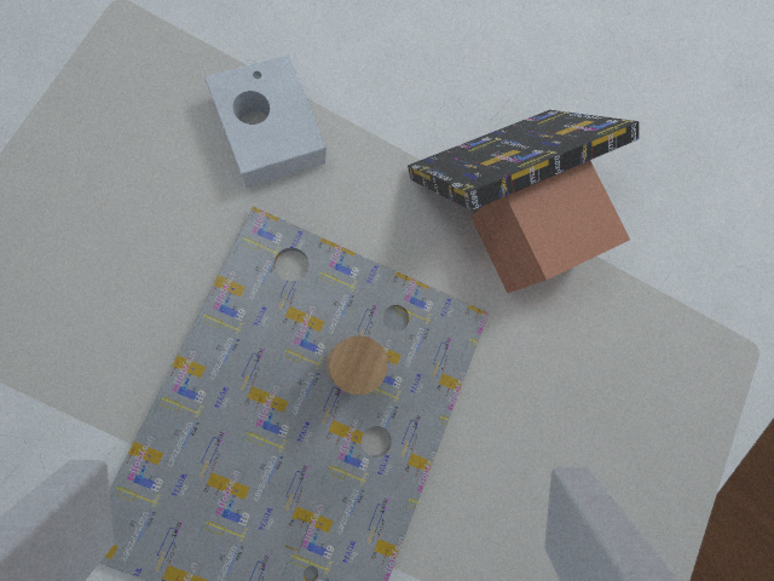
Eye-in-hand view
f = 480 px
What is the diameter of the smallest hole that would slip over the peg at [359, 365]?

3cm.

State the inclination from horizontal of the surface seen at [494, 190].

35°.

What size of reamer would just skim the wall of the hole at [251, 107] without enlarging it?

2cm.

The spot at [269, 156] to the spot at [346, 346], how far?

13cm.

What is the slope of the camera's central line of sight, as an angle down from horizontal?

78°.

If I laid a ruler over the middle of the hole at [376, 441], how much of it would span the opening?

2cm.

